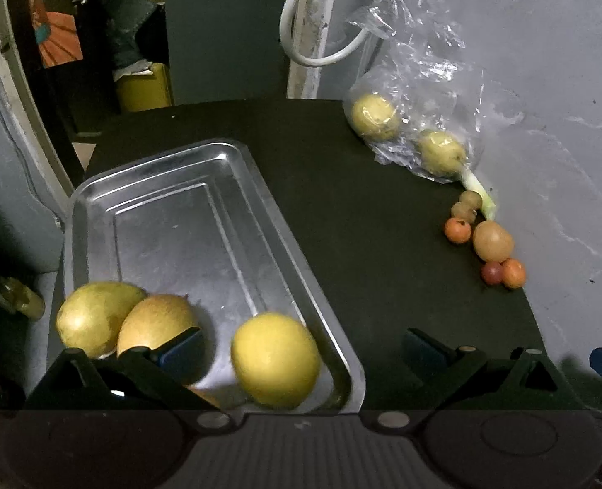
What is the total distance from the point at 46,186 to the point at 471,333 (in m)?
1.032

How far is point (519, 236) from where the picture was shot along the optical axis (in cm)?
28.3

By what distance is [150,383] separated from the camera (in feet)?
0.229

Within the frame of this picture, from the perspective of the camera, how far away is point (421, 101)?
0.993ft

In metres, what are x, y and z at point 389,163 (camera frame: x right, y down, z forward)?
(0.108, -0.099, 0.358)

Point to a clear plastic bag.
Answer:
(417,94)

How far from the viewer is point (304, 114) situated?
1.300 feet

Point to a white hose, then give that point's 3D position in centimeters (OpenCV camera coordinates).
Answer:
(288, 26), at (-2.2, -35.8, 41.3)

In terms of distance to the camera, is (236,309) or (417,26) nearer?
(236,309)

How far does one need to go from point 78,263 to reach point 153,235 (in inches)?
3.09

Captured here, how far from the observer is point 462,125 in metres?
0.304

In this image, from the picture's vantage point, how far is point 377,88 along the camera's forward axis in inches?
13.11

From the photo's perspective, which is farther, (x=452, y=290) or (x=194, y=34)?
(x=194, y=34)

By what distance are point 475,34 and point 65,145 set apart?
1023mm

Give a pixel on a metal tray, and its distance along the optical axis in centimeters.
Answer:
(168, 214), 27.6 centimeters

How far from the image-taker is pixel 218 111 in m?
0.381

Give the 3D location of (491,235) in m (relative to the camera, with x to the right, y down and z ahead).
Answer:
(0.192, -0.011, 0.268)

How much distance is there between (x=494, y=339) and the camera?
0.243m

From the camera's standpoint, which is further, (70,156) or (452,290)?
(70,156)

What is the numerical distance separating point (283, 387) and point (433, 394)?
112 mm
